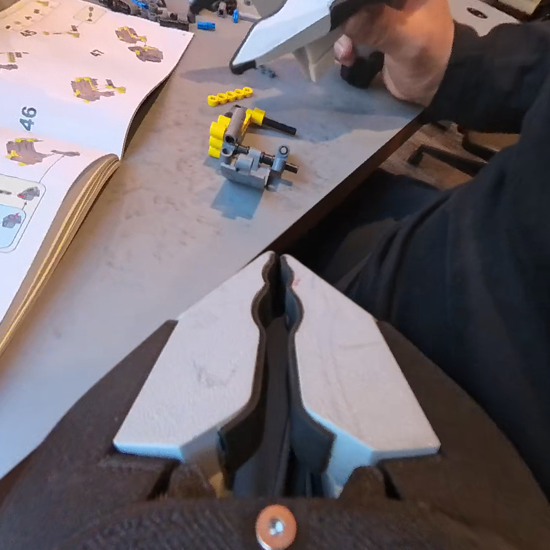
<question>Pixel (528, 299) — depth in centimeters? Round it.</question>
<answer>14 centimetres or so.</answer>
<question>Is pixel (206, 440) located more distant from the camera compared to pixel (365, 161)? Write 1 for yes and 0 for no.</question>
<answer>0</answer>
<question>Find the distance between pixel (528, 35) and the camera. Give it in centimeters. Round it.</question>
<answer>Roughly 26 centimetres from the viewpoint.</answer>
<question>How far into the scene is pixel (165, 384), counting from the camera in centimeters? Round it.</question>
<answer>Estimated at 8 centimetres.</answer>
